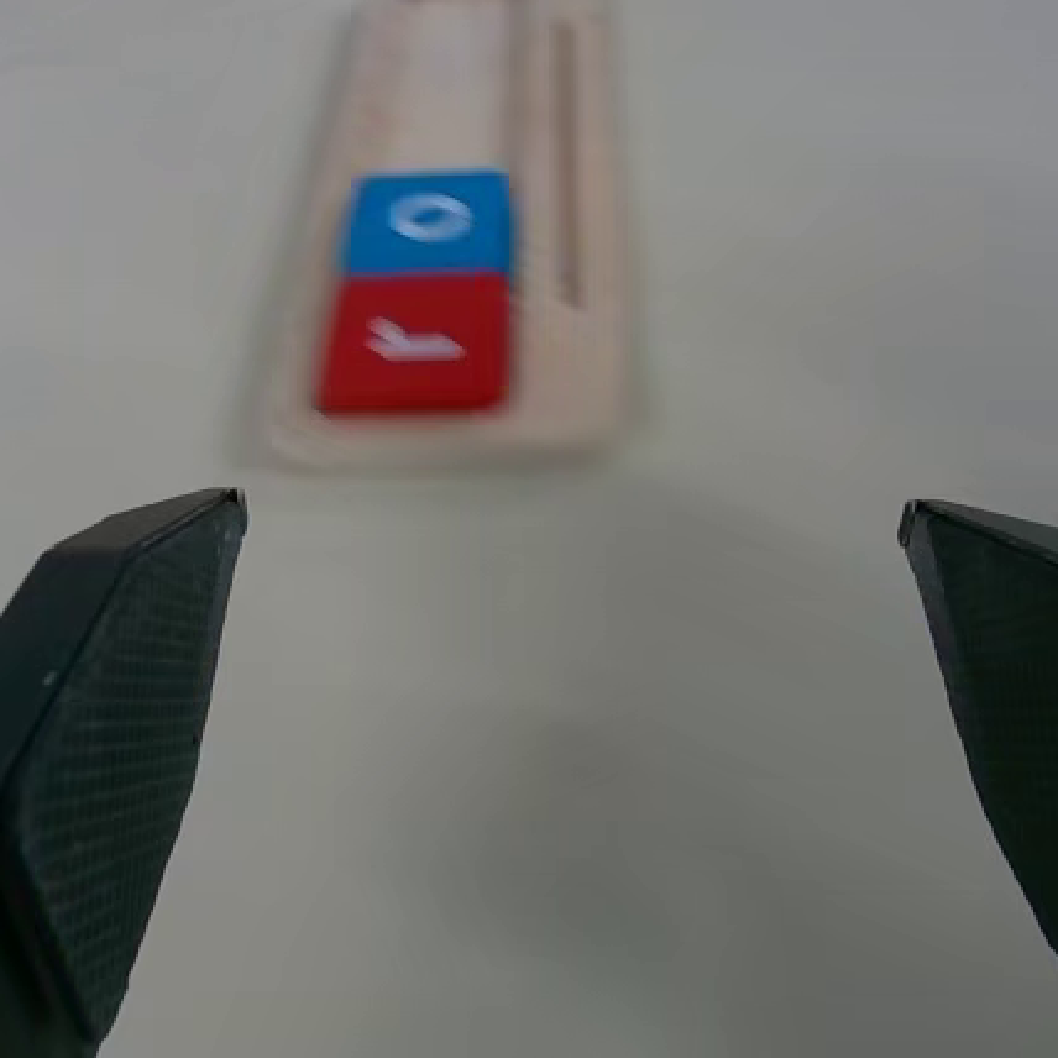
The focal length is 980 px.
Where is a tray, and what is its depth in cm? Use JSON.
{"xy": [458, 67], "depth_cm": 23.8}
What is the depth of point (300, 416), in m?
0.167
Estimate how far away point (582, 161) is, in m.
0.209
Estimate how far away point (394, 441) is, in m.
0.164
